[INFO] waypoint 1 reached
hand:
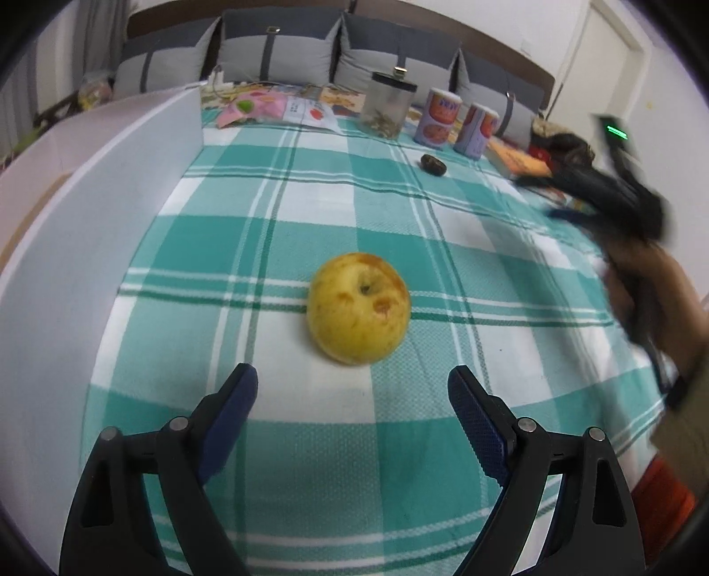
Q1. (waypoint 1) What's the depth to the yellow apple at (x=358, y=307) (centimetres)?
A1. 14.4 centimeters.

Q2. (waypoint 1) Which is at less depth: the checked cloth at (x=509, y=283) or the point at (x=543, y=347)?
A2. The point at (x=543, y=347).

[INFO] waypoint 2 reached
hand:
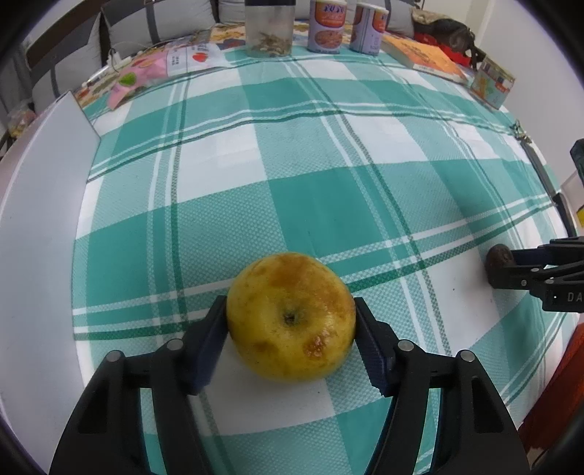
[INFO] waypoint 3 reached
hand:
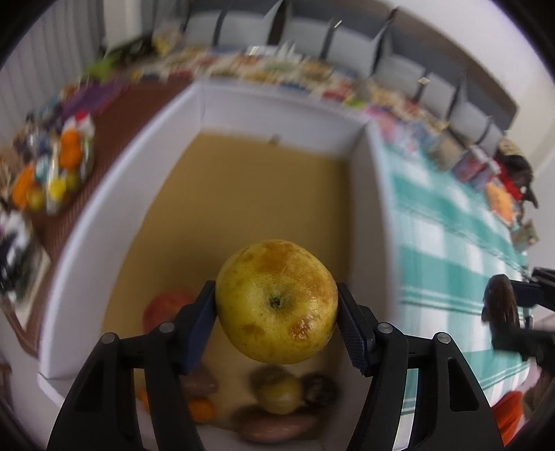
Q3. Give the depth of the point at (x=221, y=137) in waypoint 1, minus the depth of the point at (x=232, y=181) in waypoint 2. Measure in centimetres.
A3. 17.1 centimeters.

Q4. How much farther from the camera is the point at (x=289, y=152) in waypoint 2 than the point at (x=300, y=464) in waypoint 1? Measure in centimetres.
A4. 5.8 centimeters.

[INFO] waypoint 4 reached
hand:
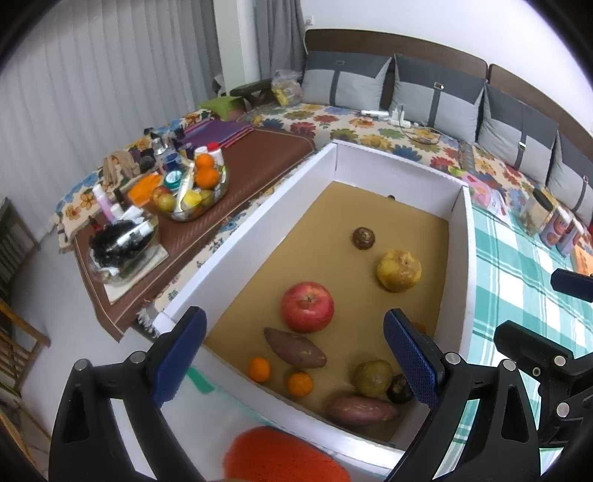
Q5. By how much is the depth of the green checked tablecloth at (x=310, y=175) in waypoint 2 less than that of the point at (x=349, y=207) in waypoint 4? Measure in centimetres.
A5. 28.4 centimeters.

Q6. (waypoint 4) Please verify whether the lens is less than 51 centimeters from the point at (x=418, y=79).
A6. No.

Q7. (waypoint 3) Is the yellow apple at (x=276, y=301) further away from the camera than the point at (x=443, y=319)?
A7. No.

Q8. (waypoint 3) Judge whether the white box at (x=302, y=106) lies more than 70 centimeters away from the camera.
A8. No.

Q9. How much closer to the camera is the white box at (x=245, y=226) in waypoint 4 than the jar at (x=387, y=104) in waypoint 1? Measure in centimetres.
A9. 9.5 centimeters.

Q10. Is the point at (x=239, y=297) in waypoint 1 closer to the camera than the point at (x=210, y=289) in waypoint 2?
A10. No.

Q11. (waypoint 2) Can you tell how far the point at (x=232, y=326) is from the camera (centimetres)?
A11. 9.4 centimeters.

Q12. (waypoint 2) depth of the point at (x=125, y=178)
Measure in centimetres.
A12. 18.0 centimeters.

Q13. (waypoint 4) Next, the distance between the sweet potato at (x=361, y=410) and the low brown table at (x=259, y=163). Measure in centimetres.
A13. 75.7 centimeters.

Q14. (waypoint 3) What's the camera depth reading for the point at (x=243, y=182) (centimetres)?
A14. 31.5 centimeters.

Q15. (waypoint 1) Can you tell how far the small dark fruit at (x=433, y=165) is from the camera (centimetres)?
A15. 36.9 centimeters.

